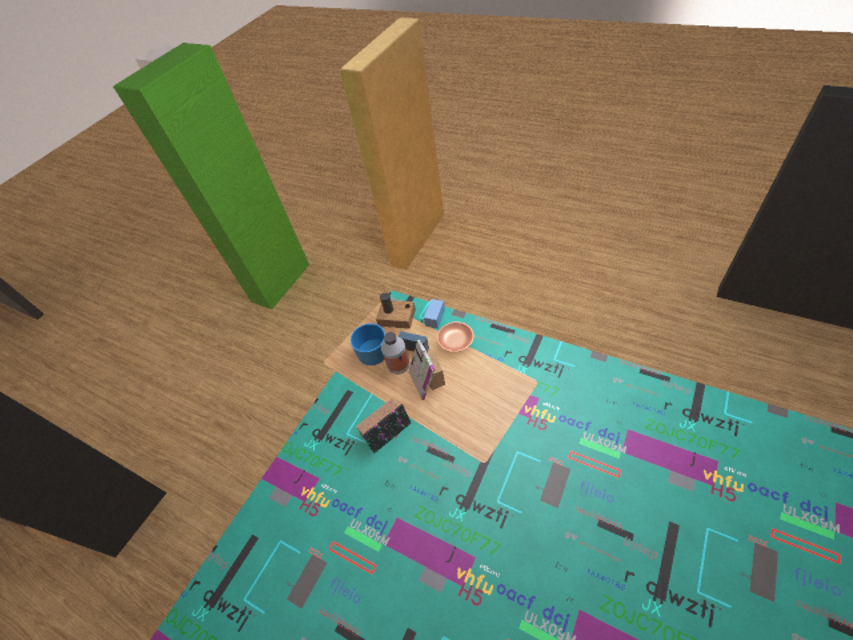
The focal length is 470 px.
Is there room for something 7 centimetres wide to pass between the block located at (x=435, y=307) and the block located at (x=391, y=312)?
No.
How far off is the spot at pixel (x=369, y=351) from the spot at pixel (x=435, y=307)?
23 centimetres.
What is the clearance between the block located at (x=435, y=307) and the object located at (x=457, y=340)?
2 centimetres.
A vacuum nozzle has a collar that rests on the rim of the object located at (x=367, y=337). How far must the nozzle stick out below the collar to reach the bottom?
6 centimetres.
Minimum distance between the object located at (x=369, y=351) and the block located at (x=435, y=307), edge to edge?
12 centimetres.
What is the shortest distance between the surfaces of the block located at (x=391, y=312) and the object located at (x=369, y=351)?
4 centimetres.
